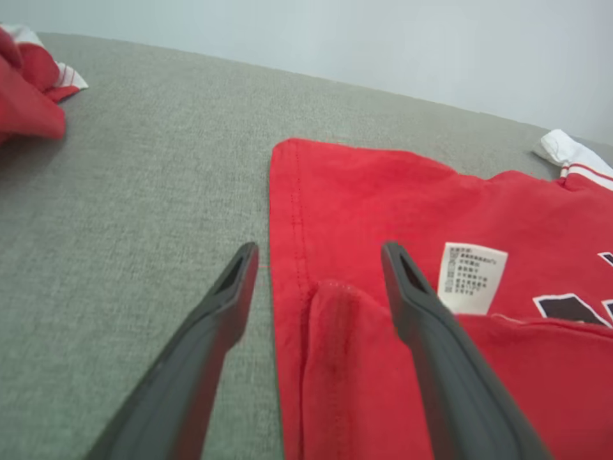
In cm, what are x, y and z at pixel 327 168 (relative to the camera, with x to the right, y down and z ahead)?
(1.3, -3.8, 19.3)

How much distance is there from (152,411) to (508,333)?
0.484 feet

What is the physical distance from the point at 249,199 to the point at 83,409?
113mm

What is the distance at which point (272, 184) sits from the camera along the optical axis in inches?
7.07

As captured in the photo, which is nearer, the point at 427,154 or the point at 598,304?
the point at 598,304

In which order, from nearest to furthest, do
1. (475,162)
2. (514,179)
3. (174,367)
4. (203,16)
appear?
(174,367) < (514,179) < (475,162) < (203,16)

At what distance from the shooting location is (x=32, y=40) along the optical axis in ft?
0.614

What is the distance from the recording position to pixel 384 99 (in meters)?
0.318

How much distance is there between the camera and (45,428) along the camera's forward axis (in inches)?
3.92

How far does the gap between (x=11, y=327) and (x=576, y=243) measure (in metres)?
0.307

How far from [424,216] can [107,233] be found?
171 millimetres

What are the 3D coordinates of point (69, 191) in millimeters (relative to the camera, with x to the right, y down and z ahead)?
(-118, -19, 154)

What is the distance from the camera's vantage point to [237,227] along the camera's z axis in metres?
0.160

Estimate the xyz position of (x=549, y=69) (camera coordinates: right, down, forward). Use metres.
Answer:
(0.446, -0.296, 0.537)

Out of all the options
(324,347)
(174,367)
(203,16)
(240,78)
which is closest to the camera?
(174,367)

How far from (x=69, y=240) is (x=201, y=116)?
0.121m

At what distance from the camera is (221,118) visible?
22.2 cm

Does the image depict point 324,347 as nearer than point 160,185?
Yes

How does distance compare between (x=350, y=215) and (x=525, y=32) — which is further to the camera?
(x=525, y=32)

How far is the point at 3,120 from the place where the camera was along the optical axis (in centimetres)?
12.3

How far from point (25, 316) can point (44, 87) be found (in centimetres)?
15.8

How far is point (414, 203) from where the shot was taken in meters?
0.194

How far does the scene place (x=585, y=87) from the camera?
56.2 centimetres
